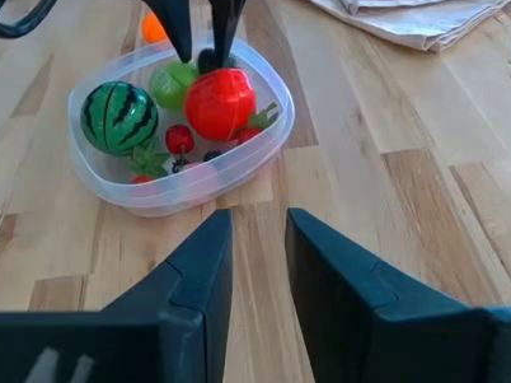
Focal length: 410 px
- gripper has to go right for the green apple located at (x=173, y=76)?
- no
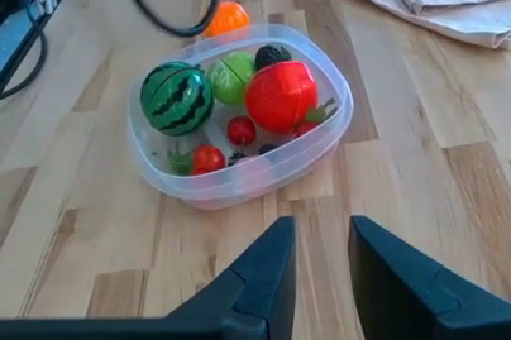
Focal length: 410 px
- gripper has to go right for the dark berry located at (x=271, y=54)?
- no
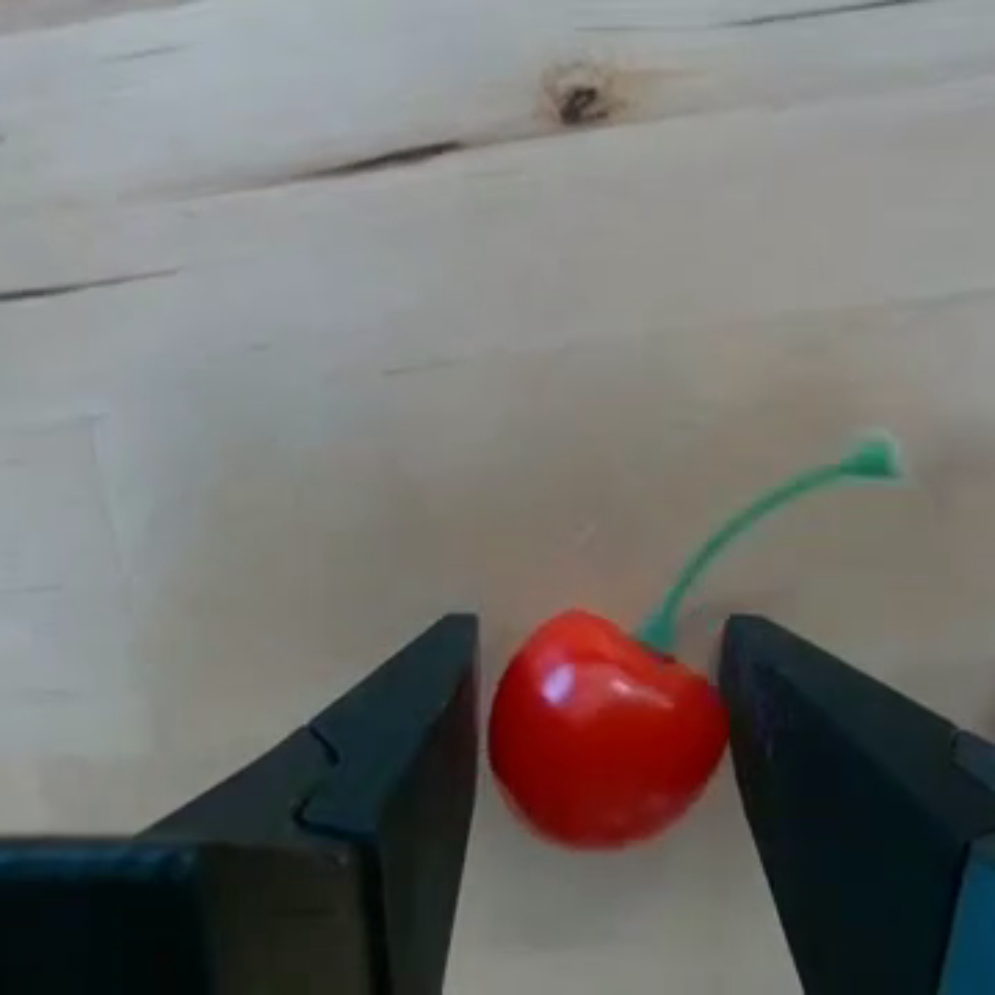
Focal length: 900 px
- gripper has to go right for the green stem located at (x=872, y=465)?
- yes
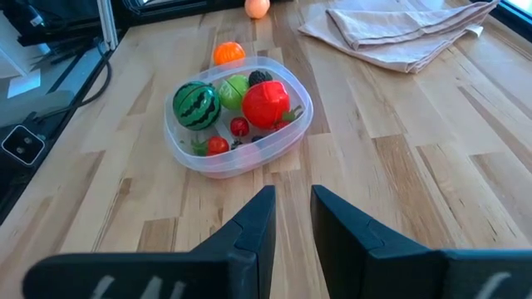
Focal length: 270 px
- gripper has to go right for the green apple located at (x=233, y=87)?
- no
